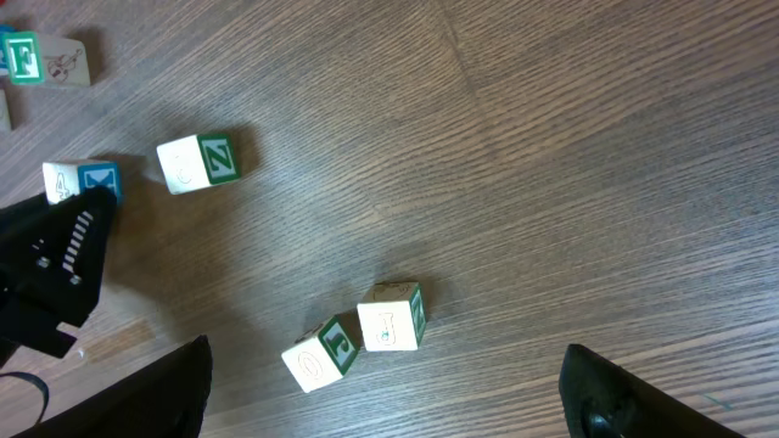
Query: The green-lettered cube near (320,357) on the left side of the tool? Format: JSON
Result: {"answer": true}
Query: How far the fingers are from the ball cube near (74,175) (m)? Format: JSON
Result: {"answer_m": 0.259}
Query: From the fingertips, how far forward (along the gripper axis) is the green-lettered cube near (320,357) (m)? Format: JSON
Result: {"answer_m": 0.103}
